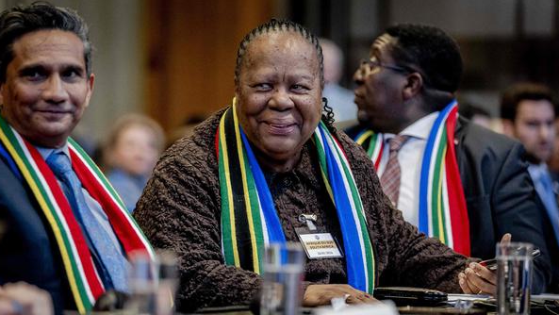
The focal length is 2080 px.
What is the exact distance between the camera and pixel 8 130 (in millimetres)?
5787

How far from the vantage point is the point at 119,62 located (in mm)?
18049

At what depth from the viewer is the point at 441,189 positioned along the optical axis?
8.67 meters

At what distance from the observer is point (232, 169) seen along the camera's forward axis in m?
6.69

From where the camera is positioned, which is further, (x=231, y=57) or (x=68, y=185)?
(x=231, y=57)

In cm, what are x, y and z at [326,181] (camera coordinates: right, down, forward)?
(16, 8, 709)

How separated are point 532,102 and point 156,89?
6250 millimetres

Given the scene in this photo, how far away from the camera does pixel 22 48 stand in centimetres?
595

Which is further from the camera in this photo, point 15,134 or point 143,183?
point 143,183

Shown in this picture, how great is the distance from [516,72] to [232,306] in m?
11.2

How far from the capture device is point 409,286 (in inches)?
298

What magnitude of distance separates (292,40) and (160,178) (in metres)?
0.70

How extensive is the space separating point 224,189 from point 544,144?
634 cm

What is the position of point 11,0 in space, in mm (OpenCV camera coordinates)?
(-2100, -1231, 16347)

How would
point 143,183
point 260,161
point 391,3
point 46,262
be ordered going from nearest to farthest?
point 46,262
point 260,161
point 143,183
point 391,3

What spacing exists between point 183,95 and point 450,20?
272 cm

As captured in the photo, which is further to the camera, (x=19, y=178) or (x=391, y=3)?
(x=391, y=3)

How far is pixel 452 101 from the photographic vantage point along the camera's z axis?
9436mm

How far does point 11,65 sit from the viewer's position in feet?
19.5

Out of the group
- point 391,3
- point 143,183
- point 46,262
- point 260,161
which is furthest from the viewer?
point 391,3

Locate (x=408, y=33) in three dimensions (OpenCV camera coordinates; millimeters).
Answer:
(578, -555, 9319)

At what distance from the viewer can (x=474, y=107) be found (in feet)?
45.6

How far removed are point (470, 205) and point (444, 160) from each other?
0.24 meters
